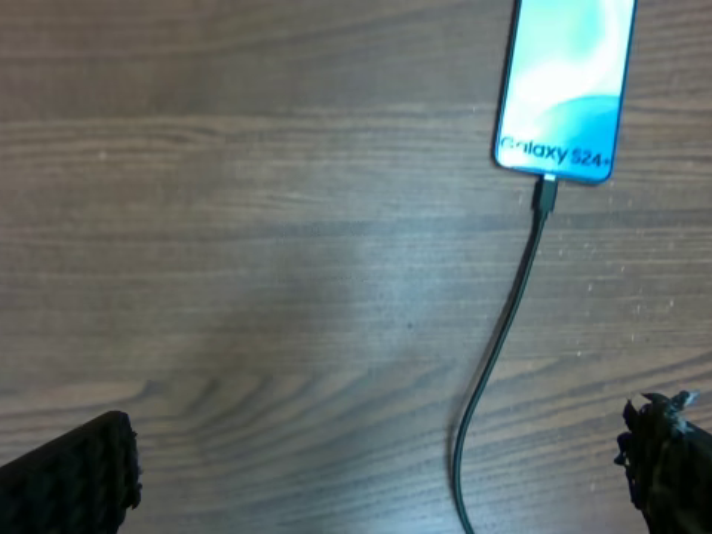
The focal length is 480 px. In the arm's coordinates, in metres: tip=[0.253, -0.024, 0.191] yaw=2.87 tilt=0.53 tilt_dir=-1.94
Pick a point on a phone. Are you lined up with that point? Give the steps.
Phone: at (570, 42)
Where the gripper would land: (348, 344)
Error right in the image ≈ 0.138 m
Error up in the image ≈ 0.192 m
Image right, in the arm's axes = (cos(yaw), sin(yaw)) = (cos(2.87), sin(2.87)) = (-0.963, 0.268)
Image up, in the arm's axes = (-sin(yaw), cos(yaw)) = (-0.268, -0.963)
Move = error right × image right + error up × image up = 0.138 × (-0.963, 0.268) + 0.192 × (-0.268, -0.963) = (-0.184, -0.148) m
Target = tip + move = (0.253, -0.024) + (-0.184, -0.148) = (0.069, -0.172) m
Length of the move = √((-0.184)² + (-0.148)²) = 0.236 m
Lined up (within 0.02 m)? 0.236 ≥ 0.02, so no
